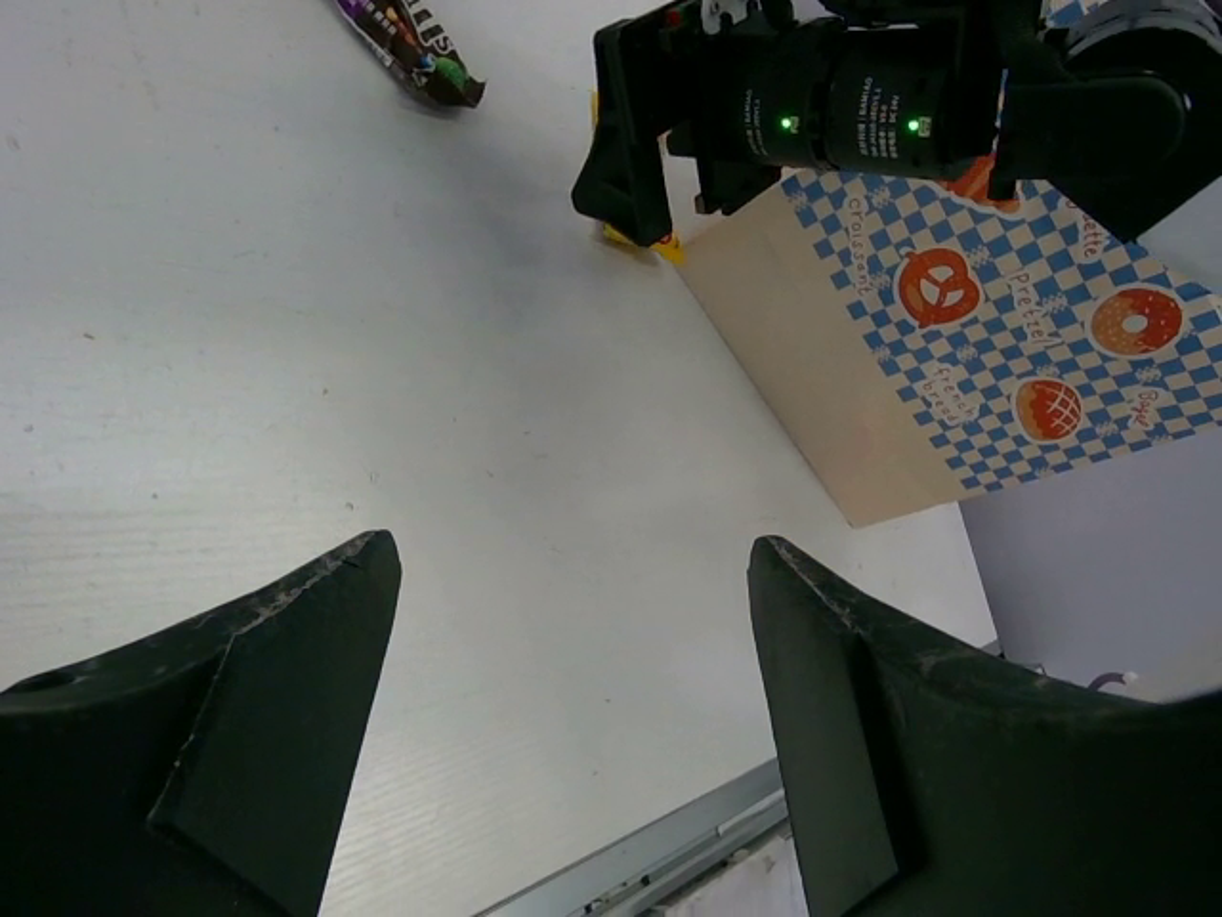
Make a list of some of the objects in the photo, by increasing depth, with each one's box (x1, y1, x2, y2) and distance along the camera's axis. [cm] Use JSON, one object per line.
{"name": "dark purple snack wrapper", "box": [336, 0, 485, 107], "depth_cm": 41.9}
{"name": "blue checkered cardboard box", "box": [682, 172, 1222, 523], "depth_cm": 46.7}

